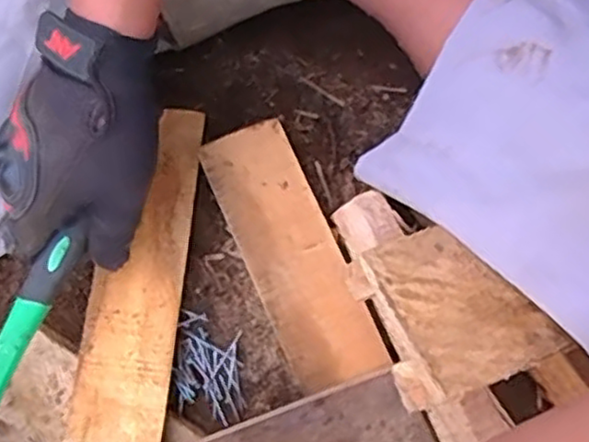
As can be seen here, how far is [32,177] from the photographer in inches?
13.94

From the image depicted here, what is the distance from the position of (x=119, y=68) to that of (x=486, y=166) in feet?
0.73

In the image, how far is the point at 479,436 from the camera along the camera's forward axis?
441mm

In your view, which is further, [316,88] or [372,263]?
[316,88]

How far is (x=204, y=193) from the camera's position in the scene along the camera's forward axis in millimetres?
511

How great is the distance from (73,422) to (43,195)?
0.535ft

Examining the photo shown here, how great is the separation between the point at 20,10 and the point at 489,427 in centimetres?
36.9

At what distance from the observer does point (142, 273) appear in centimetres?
46.9

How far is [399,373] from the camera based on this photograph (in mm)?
423

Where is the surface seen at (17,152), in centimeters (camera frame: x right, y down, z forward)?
(-15.4, -3.8, 35.9)

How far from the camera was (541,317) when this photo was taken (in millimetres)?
442

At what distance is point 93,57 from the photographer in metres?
0.33

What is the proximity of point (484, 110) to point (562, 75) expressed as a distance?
0.04 metres

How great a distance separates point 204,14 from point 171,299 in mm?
204

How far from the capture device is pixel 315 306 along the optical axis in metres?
0.48

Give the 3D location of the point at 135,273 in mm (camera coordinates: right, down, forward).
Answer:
(-111, 36, 468)

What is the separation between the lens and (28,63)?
38.6 centimetres

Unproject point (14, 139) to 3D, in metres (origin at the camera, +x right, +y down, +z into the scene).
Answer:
(-0.157, -0.045, 0.361)

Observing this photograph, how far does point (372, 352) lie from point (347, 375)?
0.075 ft
